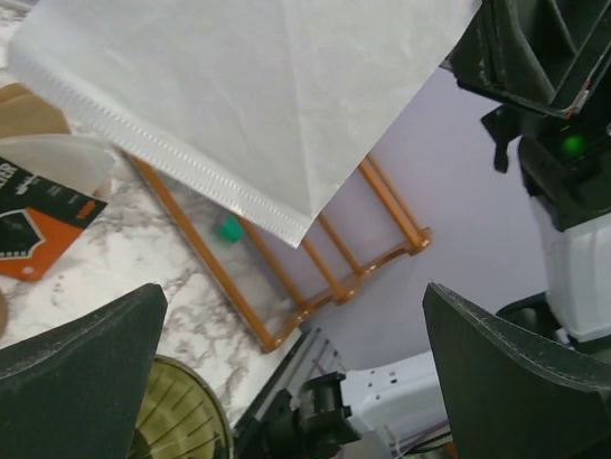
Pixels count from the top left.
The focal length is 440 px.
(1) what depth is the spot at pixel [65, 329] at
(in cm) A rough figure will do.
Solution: 10
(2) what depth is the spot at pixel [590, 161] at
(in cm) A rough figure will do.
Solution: 30
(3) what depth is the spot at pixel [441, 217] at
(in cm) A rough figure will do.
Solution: 75
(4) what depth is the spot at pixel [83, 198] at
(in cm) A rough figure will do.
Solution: 41
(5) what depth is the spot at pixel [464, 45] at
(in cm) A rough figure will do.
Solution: 18
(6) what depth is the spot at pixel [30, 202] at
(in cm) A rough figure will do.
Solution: 39
